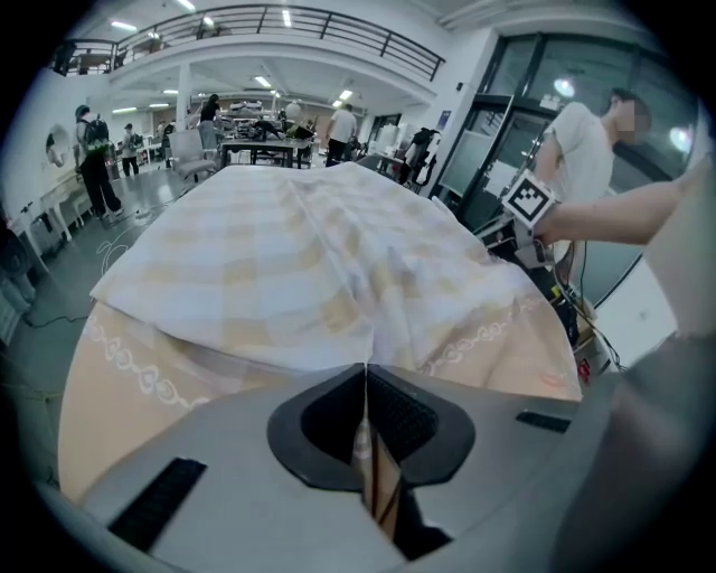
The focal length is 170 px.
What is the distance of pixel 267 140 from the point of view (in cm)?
100.9

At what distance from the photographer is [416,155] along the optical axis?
263.5 cm

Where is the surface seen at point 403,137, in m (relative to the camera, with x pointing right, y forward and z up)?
(0.985, 3.058, 3.339)

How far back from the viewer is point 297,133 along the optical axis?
4.256 ft

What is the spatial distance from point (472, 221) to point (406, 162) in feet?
5.609

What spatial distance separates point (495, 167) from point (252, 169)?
3163 millimetres

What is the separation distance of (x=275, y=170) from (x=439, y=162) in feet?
11.698

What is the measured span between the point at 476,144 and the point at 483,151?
0.249 m

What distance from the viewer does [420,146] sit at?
252.1 centimetres

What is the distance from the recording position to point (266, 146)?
0.883 metres

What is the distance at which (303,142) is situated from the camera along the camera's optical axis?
1.254 m

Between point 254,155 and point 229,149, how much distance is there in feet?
3.400

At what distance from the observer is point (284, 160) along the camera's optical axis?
1.967 meters

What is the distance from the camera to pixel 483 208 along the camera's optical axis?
2165 mm

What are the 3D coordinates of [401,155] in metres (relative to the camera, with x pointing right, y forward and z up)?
(0.850, 2.947, 2.668)

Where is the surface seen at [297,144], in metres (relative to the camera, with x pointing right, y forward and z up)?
(-0.503, 1.074, 1.108)

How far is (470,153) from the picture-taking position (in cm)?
223.0
